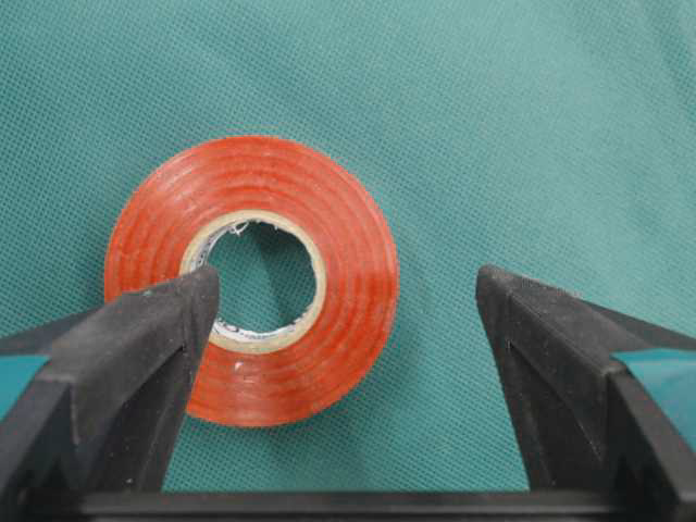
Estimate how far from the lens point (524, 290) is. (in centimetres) It's roughly 14.0 centimetres from the lens.
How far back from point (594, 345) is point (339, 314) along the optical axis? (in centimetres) 7.3 centimetres, approximately.
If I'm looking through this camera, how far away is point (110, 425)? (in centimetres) Somewhere near 13.0 centimetres.
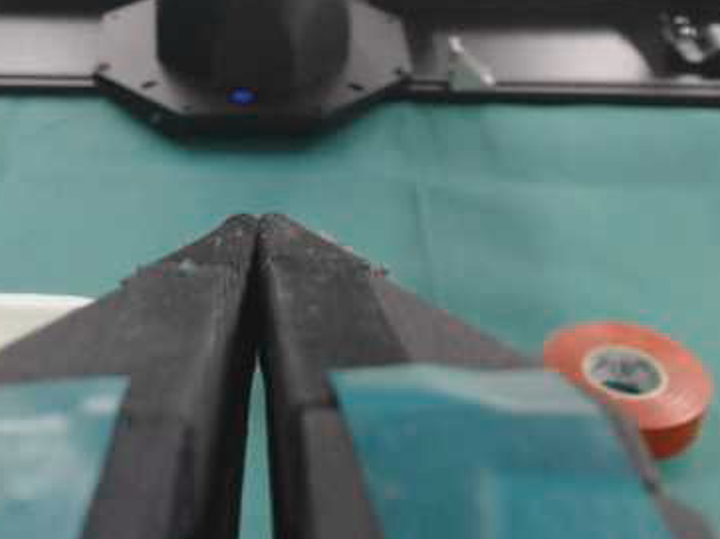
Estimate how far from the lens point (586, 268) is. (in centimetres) It's roughly 67.9 centimetres from the lens.
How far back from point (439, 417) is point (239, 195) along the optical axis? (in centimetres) 62.2 centimetres, approximately.
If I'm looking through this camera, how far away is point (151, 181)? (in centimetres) Somewhere near 72.0 centimetres.
